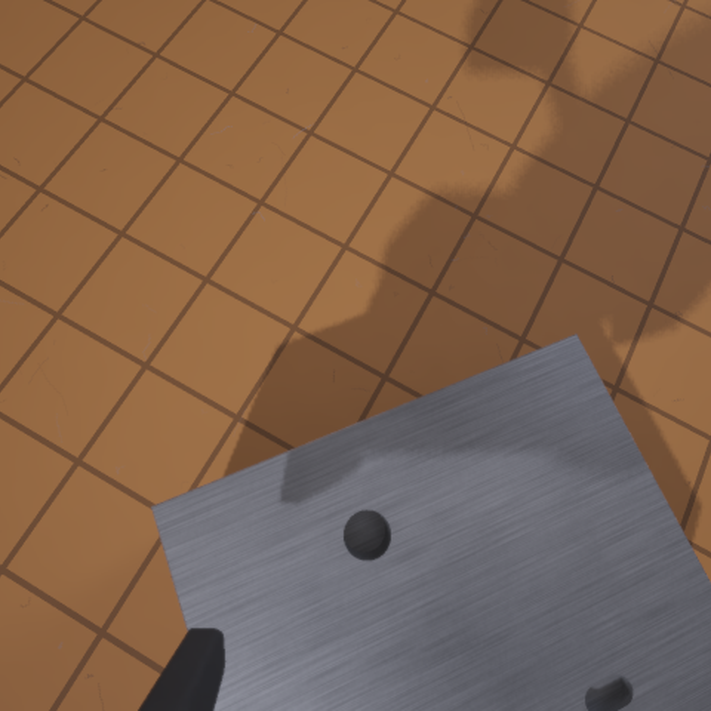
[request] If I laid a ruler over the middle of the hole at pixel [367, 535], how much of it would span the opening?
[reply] 1.3 cm
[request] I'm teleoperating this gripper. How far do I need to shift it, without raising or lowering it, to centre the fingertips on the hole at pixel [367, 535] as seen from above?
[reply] 2.8 cm
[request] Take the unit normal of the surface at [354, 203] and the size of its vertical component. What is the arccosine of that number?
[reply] 0 deg
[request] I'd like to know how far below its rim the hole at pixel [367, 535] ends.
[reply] 2.1 cm
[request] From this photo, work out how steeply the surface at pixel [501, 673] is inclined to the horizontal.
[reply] 0 deg
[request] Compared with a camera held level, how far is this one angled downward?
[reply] 74 deg
